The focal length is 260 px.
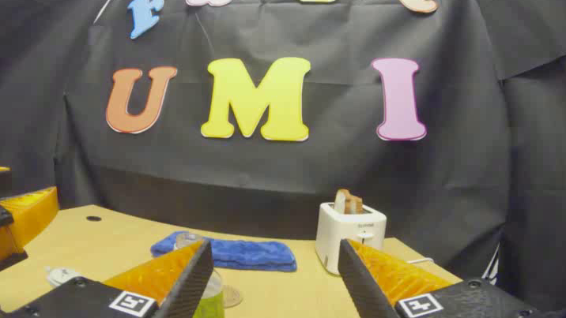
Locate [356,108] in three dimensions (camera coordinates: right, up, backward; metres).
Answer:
(0.228, 0.175, -0.748)

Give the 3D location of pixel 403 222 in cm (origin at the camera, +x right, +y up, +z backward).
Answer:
(37.9, -23.9, -71.8)

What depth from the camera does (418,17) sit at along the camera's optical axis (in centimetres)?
73.3

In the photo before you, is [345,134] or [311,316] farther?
[345,134]

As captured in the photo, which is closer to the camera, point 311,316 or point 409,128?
point 311,316

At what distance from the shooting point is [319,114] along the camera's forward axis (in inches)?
30.23

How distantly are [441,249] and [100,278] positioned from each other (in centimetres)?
93.0

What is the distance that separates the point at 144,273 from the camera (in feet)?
0.322

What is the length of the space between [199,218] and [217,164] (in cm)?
22.3

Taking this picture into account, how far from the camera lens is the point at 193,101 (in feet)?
2.727

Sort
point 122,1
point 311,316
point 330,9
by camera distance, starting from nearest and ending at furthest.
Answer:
point 311,316, point 330,9, point 122,1

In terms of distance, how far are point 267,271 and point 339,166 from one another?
0.397 metres

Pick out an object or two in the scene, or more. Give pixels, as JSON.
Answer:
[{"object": "water bottle", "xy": [207, 316]}]

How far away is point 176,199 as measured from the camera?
0.806 m

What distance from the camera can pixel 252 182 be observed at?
0.770 meters

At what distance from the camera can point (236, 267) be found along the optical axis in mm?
542

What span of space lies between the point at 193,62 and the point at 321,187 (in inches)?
27.30

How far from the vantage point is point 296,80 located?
2.592 ft
